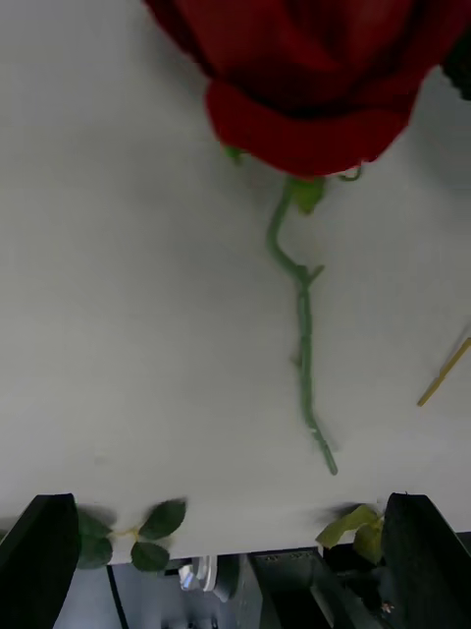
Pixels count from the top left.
Is the broad green leaf near (167, 518)'s width bigger than 1.1 cm? Yes or no?
Answer:
yes
Give me the range from the camera to the broad green leaf near (167, 518). Use cm.
Answer:
around 28.5 cm
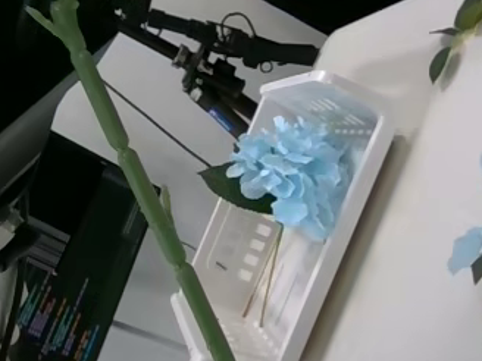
Is the blue flower near (306, 175)'s width bigger than 30 cm? Yes or no?
Answer:
no
Give me the range from the camera to the blue flower near (306, 175). Use cm.
Answer:
around 65.6 cm
